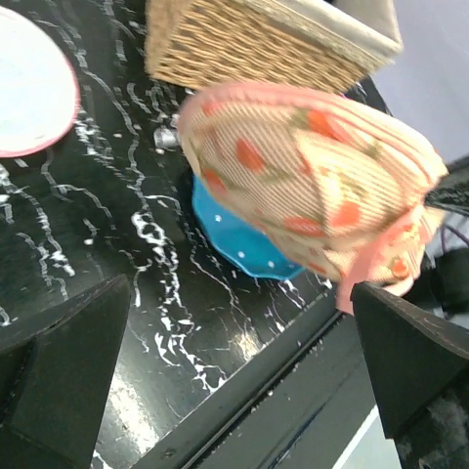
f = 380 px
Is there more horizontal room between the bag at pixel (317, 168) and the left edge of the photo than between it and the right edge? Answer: Yes.
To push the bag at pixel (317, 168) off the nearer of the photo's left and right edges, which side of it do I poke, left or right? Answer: Left.
